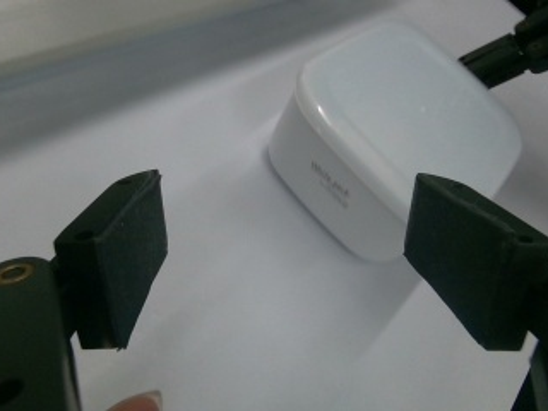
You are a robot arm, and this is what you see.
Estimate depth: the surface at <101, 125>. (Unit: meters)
0.200 m
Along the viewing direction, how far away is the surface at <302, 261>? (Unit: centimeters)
20.6 cm
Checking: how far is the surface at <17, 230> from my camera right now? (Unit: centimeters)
16.2 cm
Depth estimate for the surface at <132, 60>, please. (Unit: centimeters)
22.8 cm
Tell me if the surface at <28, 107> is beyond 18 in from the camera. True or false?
False
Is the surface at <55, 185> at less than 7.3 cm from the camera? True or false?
False
